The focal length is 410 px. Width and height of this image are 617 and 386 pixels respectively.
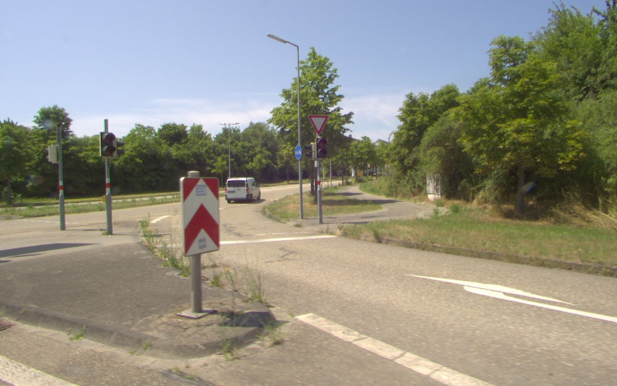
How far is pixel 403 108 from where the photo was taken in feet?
94.1

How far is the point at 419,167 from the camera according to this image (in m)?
26.8

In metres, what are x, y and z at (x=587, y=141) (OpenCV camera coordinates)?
(9.11, -1.64, 13.55)

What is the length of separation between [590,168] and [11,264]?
53.6ft

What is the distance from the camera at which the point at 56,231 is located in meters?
13.7

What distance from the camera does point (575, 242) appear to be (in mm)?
9075

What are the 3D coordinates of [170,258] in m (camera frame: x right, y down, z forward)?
(-2.47, 1.12, 7.35)

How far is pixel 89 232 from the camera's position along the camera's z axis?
13417 mm

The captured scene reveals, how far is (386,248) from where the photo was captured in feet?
32.3

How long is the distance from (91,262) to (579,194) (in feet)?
49.8

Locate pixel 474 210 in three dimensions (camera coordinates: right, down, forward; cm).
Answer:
(691, 70, 1722)

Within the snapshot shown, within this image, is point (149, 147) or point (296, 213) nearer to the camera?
point (296, 213)

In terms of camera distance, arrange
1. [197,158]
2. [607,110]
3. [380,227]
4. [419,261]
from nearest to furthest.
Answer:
[419,261] → [380,227] → [607,110] → [197,158]

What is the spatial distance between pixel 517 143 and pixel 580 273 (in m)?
7.81

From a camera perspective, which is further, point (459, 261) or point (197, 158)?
point (197, 158)

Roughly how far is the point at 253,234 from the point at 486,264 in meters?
7.16

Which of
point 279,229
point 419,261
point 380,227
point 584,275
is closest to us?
point 584,275

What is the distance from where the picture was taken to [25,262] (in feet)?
25.2

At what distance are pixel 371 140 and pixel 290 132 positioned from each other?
5052 centimetres

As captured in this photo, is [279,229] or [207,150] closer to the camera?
[279,229]

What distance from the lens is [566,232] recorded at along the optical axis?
36.6 ft

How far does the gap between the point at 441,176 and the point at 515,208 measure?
6.00 meters

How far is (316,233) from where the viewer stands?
1306cm
